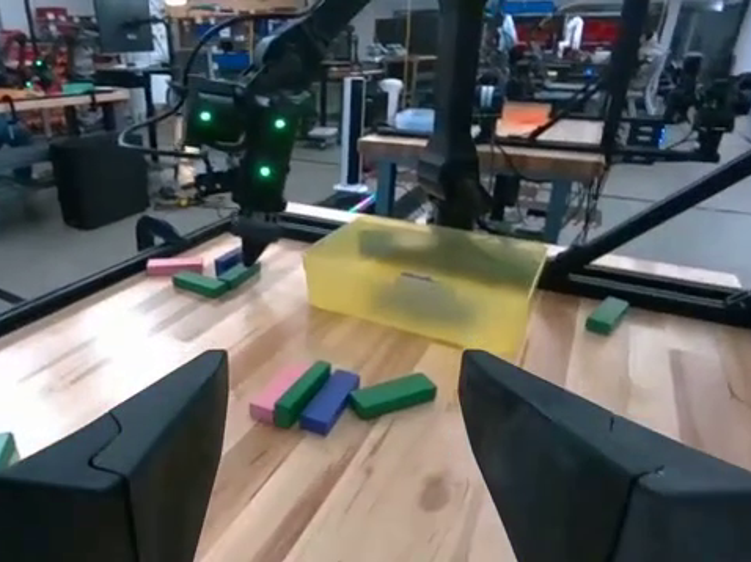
1. How far to the left or right of where the gripper is pointing is the green block at pixel <396, 394> in centimetres?
right by 6.9
2. Is the pink block at pixel <263, 402> on the gripper's right or left side?
left
3. What is the projected distance from the fingertips to the small purple rectangular block at pixel <326, 407> along the approach direction in centimetres? Digits only.
26.8
4. How far forward along the tool axis does the green block at pixel <396, 394> sit relative to the gripper's fingertips in centimetres? Digits only.
28.7
5. How far back from the lens is the pink block at pixel <263, 402> in centimetres? Digits only.
42.5
